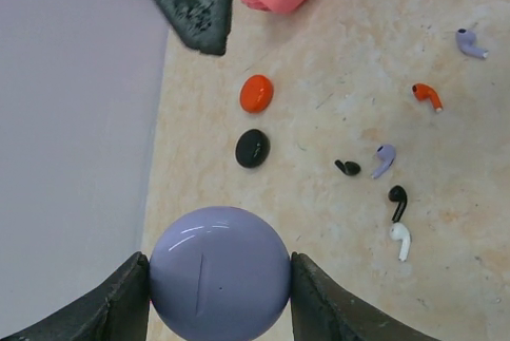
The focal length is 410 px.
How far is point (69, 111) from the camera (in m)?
0.659
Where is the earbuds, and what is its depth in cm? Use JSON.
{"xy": [401, 240], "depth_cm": 35.1}
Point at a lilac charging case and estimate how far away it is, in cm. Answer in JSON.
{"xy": [217, 277], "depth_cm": 12.9}
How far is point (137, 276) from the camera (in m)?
0.125
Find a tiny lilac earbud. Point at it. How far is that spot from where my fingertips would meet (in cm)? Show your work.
Where the fingertips would meet: at (223, 266), depth ≈ 14.9 cm
Tiny lilac earbud: at (384, 158), depth ≈ 37.6 cm
Forward = object depth − fingertip depth = 37.6 − 14.9 = 22.7 cm
Right of the fingertips ≈ 14.9 cm
Down from the fingertips ≈ -6.8 cm
Straight-line distance = √(forward² + right² + down²) = √(22.7² + 14.9² + (-6.8)²) = 28.0 cm
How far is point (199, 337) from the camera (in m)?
0.133
